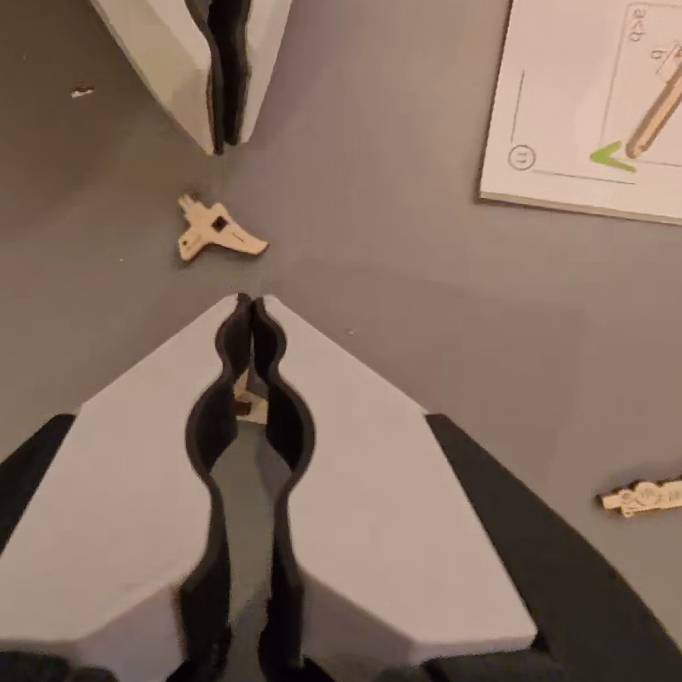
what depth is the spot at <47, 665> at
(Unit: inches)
Estimated at 2.2 inches.
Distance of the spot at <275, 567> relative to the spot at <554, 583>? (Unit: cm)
I'd say 3.3 centimeters.
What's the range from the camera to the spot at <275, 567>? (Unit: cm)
That's 7.8 centimeters.
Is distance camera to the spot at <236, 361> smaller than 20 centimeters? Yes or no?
yes
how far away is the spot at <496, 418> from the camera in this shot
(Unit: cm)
I'd estimate 16.2 centimeters.
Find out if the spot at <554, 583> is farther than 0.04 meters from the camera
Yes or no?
yes
